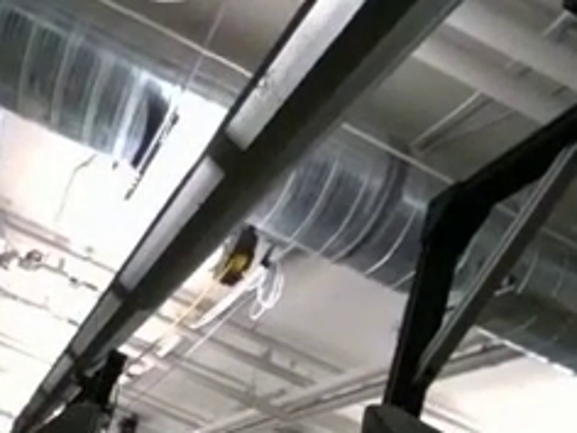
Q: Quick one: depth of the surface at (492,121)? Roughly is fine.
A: 295cm.
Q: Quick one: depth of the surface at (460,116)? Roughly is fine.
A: 295cm.
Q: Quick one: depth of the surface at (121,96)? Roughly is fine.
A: 262cm.
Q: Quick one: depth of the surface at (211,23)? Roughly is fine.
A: 272cm.
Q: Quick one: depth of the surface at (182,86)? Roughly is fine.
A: 256cm.
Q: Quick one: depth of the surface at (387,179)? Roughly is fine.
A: 293cm.
